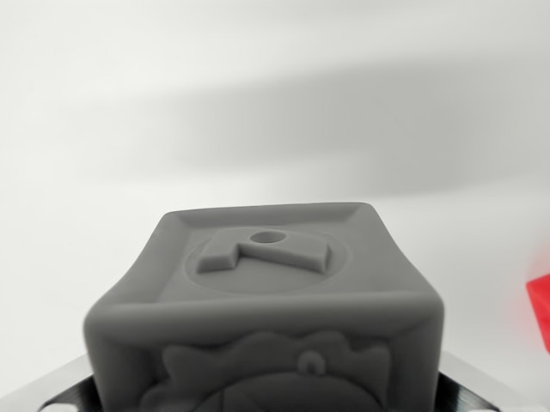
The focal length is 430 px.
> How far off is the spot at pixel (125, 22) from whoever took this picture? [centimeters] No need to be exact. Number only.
23
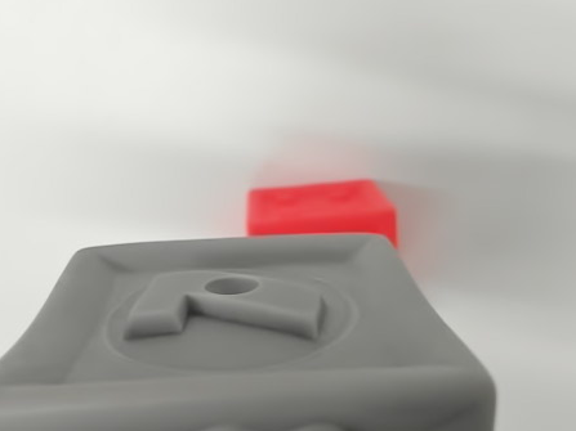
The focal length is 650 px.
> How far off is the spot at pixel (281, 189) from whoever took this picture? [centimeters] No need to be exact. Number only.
28
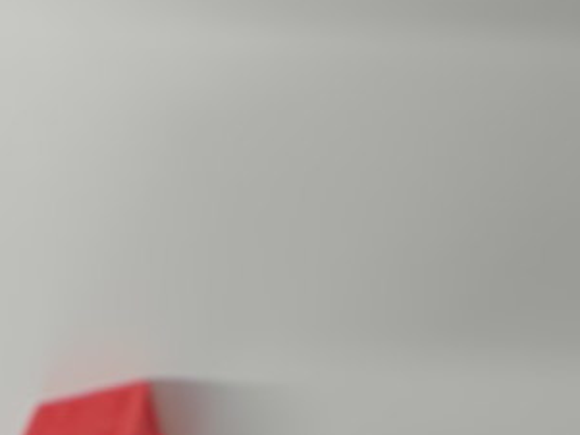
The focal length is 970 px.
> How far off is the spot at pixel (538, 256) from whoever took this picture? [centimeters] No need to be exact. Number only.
43
